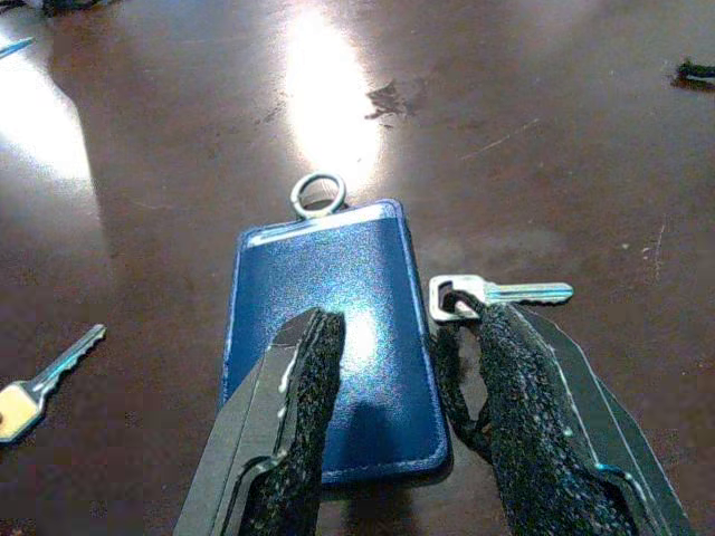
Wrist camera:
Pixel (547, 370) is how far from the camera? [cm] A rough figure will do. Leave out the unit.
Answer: 8
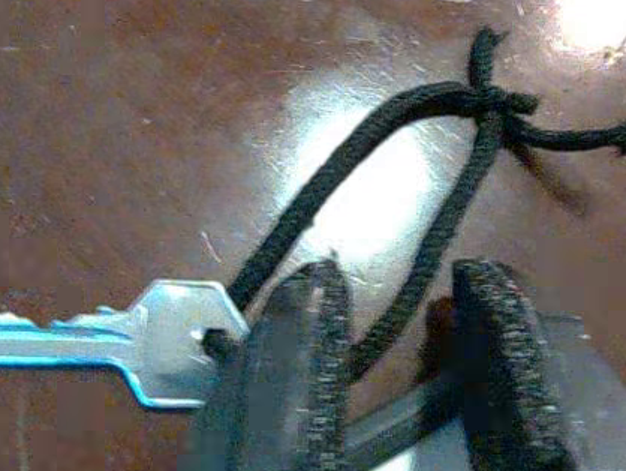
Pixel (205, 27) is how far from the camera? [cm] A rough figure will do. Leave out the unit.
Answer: 13
